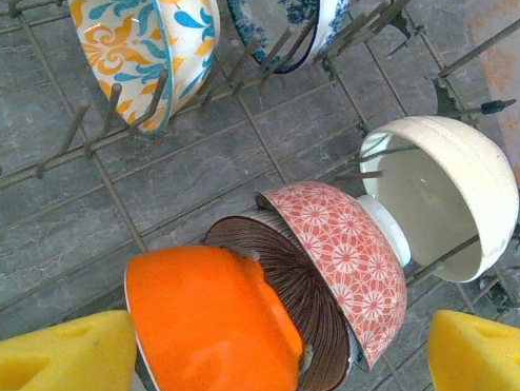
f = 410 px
The lateral move that lines the hand up with the white bowl located at column 478, row 202 is 10.6 cm right.
With respect to the fingers, the rack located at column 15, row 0 is located on the left.
Counting only the direction the gripper points, the rack is ahead of the jaw tips by 25.0 cm.
Depth-wise, along the approach, the white bowl located at column 478, row 202 lies in front of the fingers by 12.6 cm.
